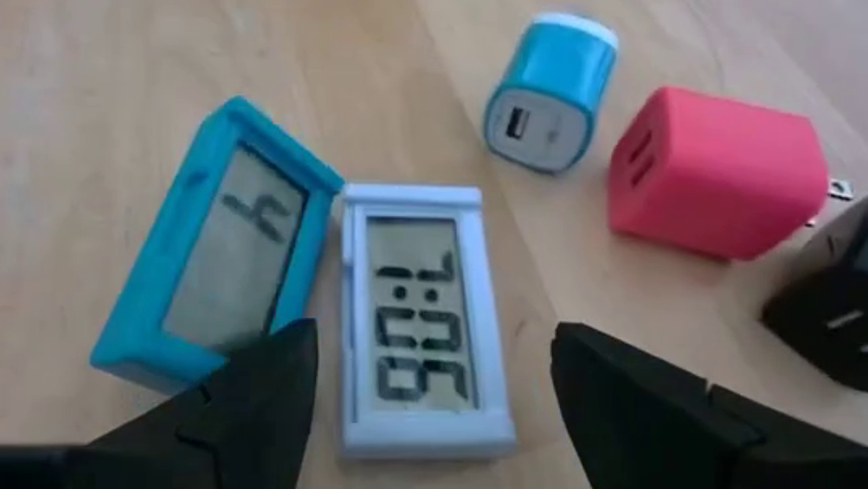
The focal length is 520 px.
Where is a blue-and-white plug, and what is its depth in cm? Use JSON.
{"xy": [550, 92], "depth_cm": 13.5}
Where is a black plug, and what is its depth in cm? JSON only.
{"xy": [839, 286], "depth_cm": 11.9}
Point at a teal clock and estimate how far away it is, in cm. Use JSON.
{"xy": [220, 247], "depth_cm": 10.9}
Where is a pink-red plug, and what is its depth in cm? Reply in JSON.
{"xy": [715, 173], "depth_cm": 12.4}
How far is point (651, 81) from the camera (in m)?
0.184
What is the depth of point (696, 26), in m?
0.204
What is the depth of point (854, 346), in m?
0.125
